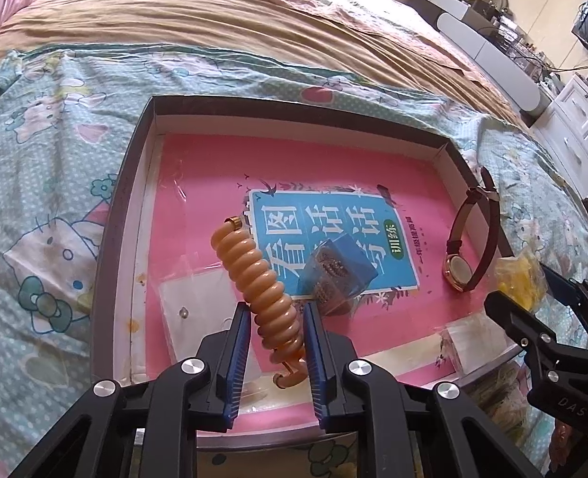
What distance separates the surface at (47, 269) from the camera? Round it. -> 5 inches
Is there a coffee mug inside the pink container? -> No, there isn't.
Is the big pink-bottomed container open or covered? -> It is open at the top, so its contents can be seen.
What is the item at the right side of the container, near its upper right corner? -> It is a wristwatch with a brown strap.
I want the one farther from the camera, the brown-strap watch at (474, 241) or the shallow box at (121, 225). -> the brown-strap watch
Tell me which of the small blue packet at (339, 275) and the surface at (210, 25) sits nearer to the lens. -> the small blue packet at (339, 275)
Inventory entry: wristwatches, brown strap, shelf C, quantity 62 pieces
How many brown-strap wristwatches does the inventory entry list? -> The entry lists 62 pieces.
